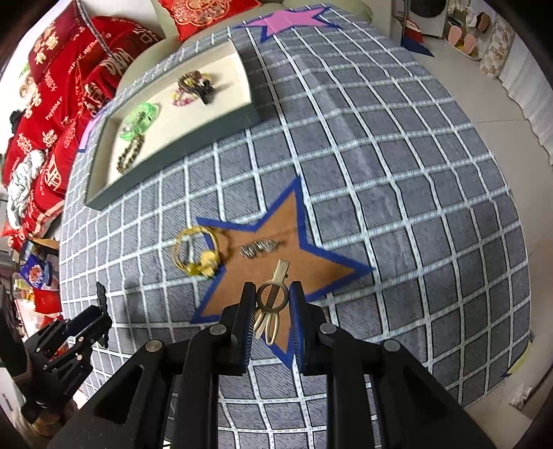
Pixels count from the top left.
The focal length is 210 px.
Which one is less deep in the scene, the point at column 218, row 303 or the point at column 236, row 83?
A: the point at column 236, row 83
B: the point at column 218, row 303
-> B
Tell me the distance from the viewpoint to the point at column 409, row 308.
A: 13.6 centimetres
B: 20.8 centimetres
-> A
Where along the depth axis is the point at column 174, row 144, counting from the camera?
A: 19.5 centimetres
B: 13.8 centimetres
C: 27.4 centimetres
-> A
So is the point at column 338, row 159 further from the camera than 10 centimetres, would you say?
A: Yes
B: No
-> A
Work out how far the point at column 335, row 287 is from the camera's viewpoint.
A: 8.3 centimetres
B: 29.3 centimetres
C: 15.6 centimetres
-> C
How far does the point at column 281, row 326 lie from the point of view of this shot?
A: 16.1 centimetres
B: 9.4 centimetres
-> A
